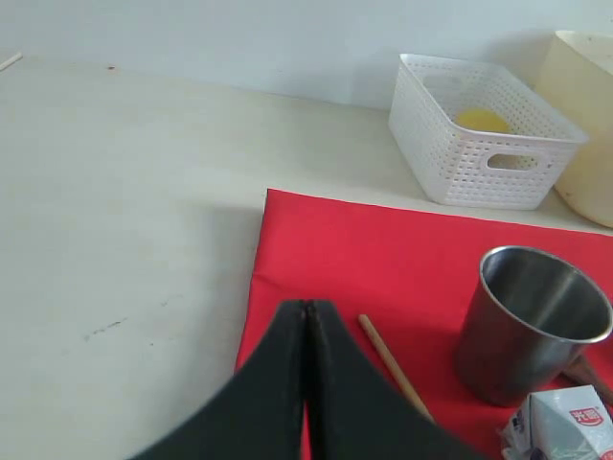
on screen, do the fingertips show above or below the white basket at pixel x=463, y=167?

below

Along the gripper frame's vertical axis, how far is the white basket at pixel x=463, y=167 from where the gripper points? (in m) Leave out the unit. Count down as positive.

0.052

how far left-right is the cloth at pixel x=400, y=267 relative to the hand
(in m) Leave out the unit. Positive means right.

0.077

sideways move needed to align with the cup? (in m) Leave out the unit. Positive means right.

0.155

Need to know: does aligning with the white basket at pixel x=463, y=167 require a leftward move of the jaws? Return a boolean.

false

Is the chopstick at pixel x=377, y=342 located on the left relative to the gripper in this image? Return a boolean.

false

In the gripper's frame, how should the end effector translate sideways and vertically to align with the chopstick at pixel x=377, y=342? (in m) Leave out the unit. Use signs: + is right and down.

(0.048, 0.128)

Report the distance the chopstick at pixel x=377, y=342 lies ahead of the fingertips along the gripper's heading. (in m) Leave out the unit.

0.171

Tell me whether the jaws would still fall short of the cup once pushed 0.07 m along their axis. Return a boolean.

true

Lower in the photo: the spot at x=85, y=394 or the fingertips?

the spot at x=85, y=394

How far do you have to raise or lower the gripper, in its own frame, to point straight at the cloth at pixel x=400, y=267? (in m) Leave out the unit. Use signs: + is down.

0.110

